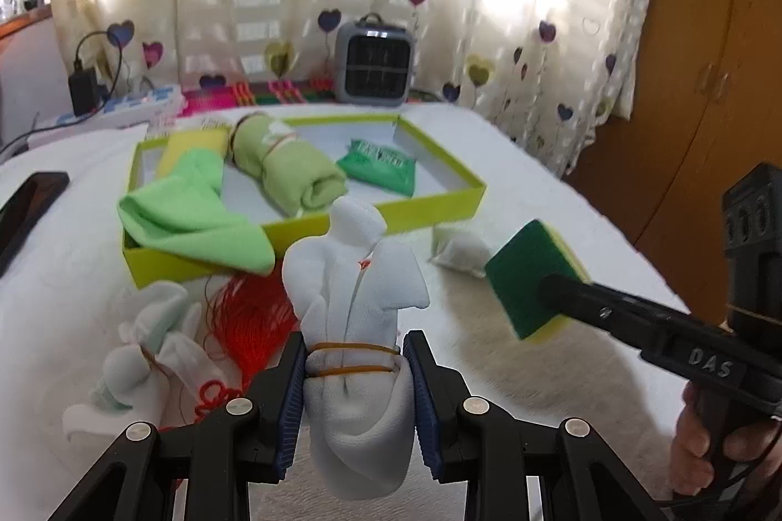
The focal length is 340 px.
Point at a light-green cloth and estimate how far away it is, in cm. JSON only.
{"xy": [300, 179], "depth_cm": 23.1}
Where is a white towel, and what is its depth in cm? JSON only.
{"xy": [359, 415], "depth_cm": 9.6}
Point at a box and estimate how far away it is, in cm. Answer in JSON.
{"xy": [452, 202], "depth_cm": 26.6}
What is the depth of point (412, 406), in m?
0.097
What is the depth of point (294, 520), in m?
0.117
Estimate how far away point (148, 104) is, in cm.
38.3
